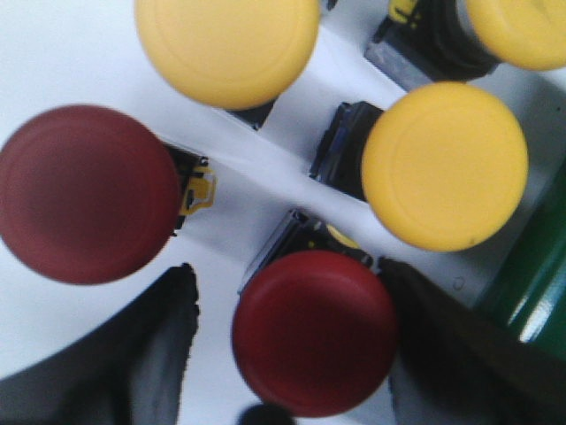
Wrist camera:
Is it accurate to tell a viewer of this photo that the red button at (89,185) sits on the left side of the yellow button at (445,161)?
Answer: Yes.
To push the red button at (89,185) toward the yellow button at (445,161), should I put my hand on the left or right side of the red button at (89,185), as seen from the camera?
Answer: Left.
